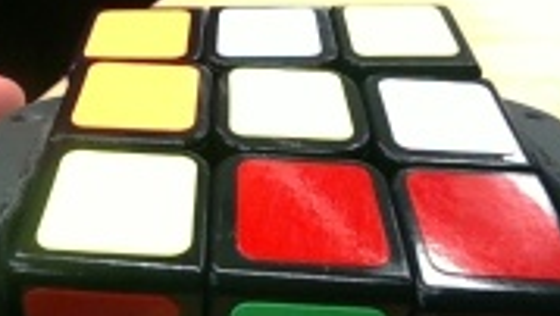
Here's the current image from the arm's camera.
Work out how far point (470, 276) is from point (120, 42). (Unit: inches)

2.2 inches.

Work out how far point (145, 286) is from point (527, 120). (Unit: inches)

2.2 inches.

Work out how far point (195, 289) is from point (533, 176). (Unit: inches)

1.7 inches.

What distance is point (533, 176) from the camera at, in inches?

3.3 inches.

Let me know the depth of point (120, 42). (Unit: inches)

3.8 inches.

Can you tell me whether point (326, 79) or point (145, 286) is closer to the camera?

Point (145, 286).

